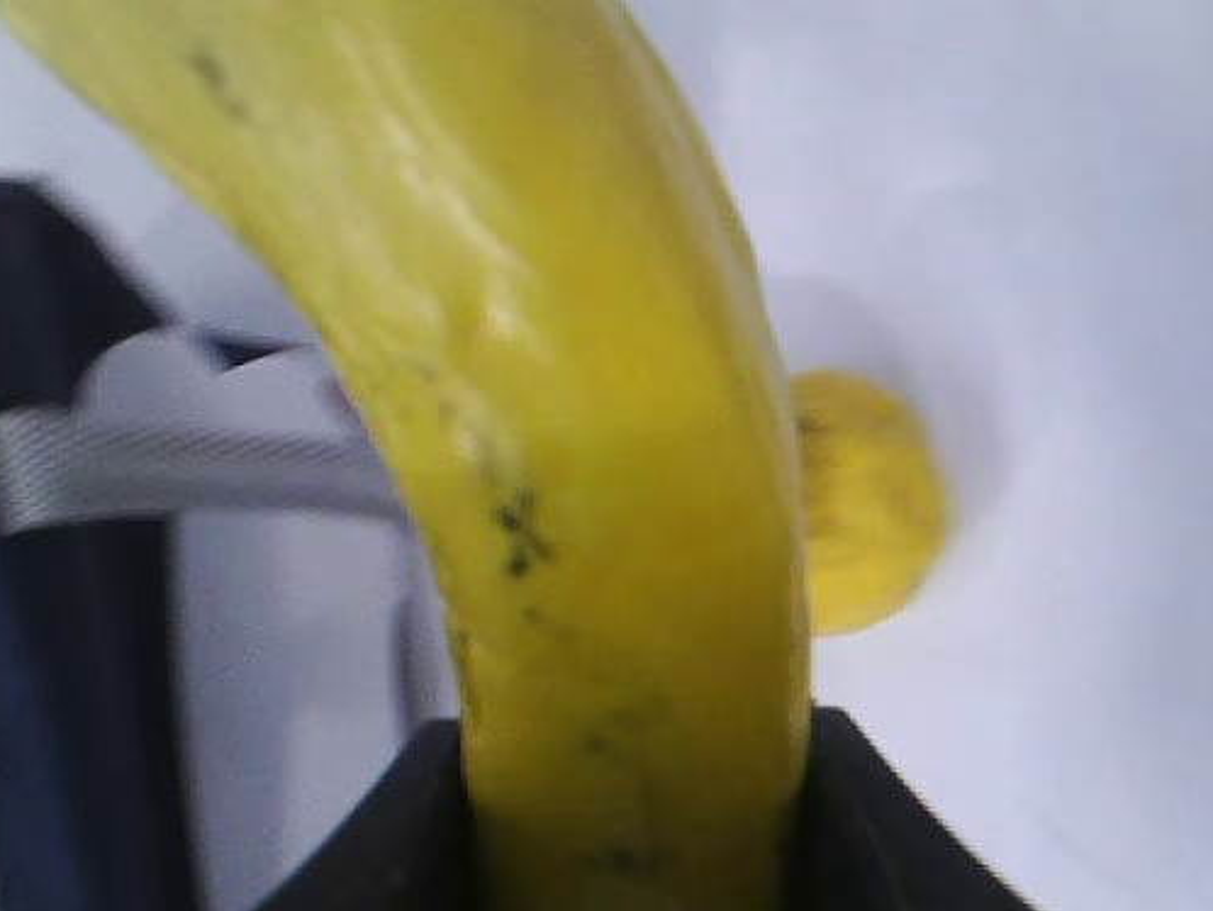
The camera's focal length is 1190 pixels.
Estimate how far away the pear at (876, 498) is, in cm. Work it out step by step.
Physical size ~ 6.1 cm
Opposite edges: (867, 378), (886, 619)
Apparent size = sqrt((886 - 867)**2 + (619 - 378)**2) = 242 px
Depth = focal length * physical size / apparent size = 1190 * 6.1 / 242 = 30.0 cm
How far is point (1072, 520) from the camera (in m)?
0.320
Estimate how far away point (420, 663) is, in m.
0.372
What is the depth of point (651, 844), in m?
0.093
